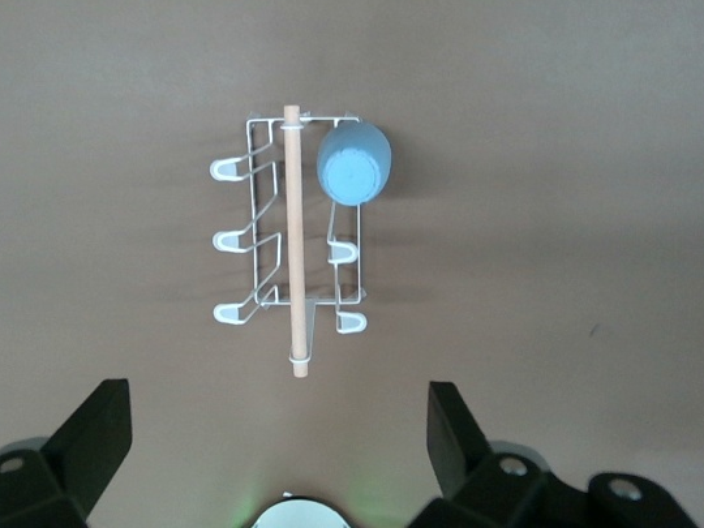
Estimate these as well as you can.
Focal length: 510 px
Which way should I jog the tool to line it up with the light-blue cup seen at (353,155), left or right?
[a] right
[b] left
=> a
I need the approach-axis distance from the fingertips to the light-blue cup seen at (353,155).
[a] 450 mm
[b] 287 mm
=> b
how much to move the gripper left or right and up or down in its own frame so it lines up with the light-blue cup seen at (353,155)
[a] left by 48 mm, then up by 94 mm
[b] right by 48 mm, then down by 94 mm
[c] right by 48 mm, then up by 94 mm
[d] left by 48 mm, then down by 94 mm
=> c
